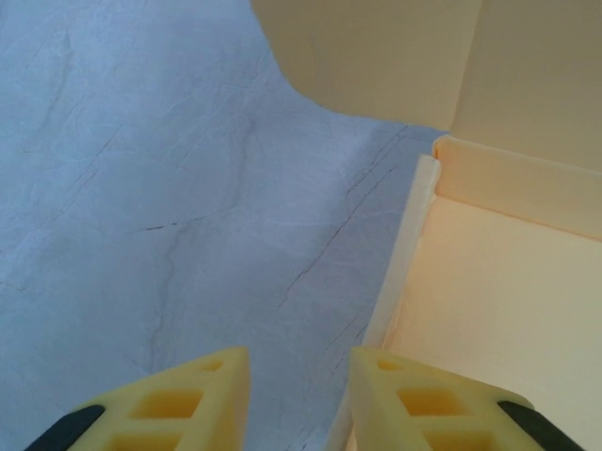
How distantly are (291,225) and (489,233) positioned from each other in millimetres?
74

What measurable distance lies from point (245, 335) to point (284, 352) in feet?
0.059

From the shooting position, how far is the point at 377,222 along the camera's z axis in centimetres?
14.2

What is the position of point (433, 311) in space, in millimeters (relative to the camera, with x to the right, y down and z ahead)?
(49, 30, 131)

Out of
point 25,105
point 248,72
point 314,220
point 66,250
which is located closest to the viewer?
point 314,220

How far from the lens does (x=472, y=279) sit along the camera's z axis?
12.8 cm

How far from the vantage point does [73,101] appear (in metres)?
0.208

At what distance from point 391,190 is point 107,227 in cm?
14.0

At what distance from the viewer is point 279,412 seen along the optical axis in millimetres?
144

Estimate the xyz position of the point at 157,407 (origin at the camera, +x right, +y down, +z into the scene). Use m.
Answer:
(-0.027, 0.035, 0.071)

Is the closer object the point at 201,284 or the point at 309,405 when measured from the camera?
the point at 309,405

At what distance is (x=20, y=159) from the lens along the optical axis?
21.6cm

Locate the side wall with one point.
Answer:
(409, 235)

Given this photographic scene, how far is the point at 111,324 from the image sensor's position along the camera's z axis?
0.580 feet

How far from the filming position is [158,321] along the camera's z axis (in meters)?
0.168

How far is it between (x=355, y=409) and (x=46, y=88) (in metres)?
0.243

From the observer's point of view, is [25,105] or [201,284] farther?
[25,105]

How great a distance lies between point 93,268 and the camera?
0.186 meters
